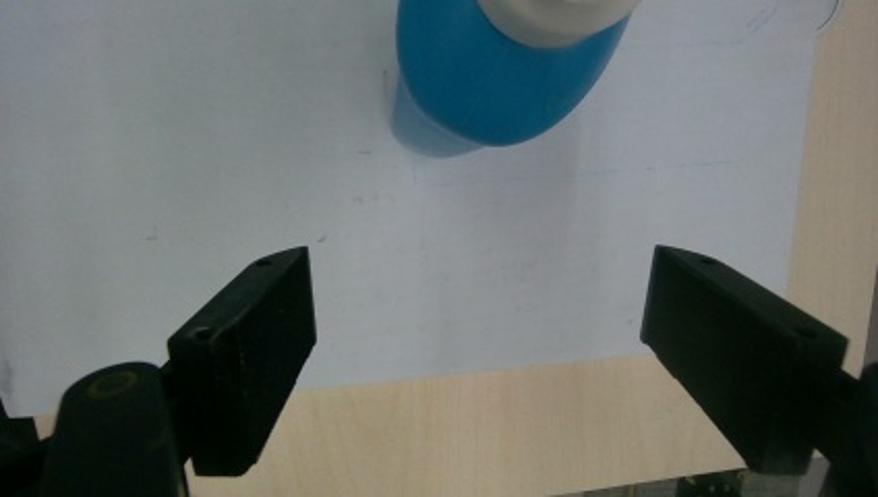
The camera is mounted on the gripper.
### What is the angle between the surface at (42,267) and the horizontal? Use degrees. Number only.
1

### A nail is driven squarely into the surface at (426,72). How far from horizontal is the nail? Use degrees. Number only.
45

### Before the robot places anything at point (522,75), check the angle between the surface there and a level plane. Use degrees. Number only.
35

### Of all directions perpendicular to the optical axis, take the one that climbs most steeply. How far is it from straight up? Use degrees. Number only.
76

